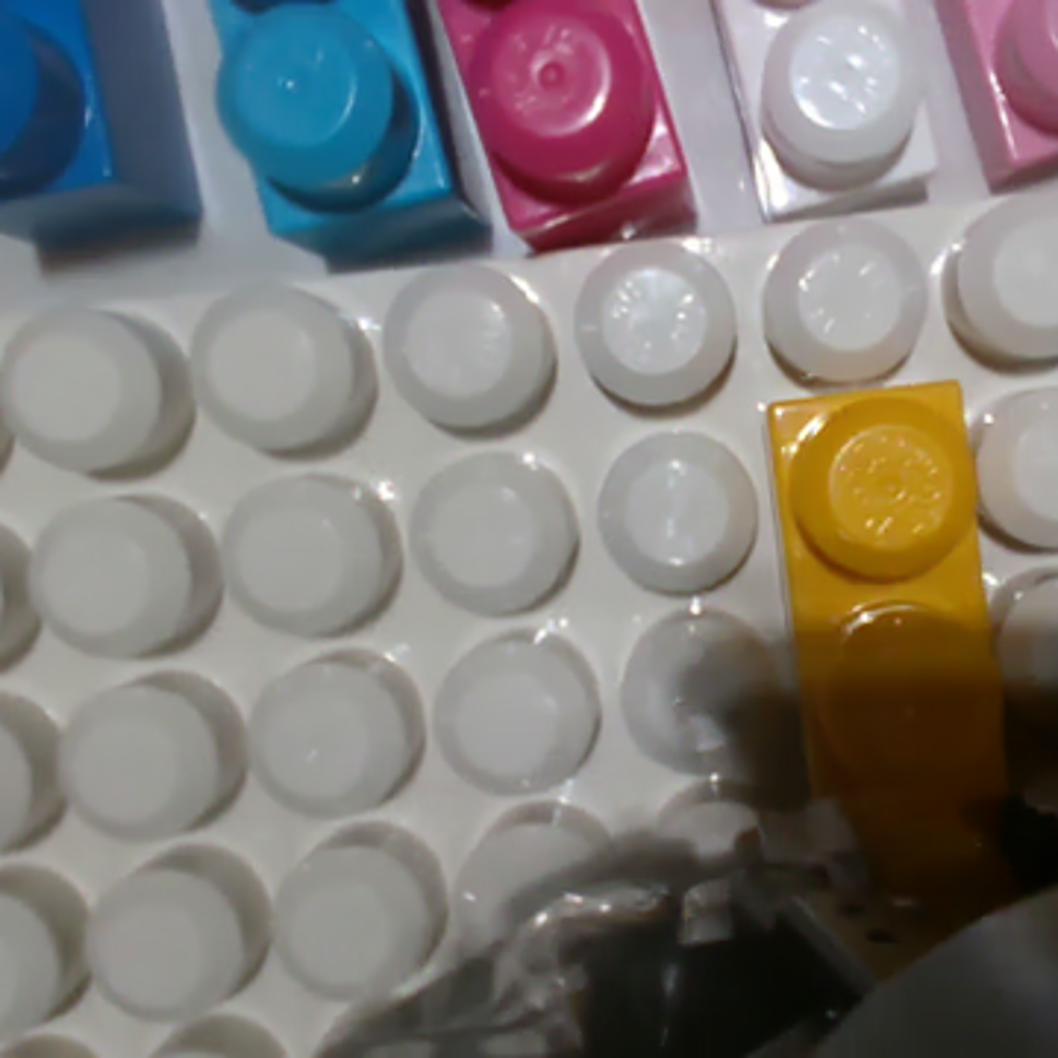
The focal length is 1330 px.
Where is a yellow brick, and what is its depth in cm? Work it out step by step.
Location: (874, 471)
Opposite edges: (797, 661), (990, 639)
Span in the image = √((990 − 797)² + (661 − 639)²) = 194 px
True span ≈ 2.9 cm
Depth = focal length × true span ÷ span in the image = 1330 × 2.9 ÷ 194 = 19.9 cm
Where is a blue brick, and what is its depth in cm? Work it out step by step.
Location: (339, 133)
Opposite edges: (247, 155), (433, 90)
Span in the image = √((433 − 247)² + (155 − 90)²) = 197 px
True span ≈ 3.2 cm
Depth = focal length × true span ÷ span in the image = 1330 × 3.2 ÷ 197 = 21.6 cm
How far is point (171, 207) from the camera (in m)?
0.241
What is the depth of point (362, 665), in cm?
22.3
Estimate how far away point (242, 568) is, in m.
0.222
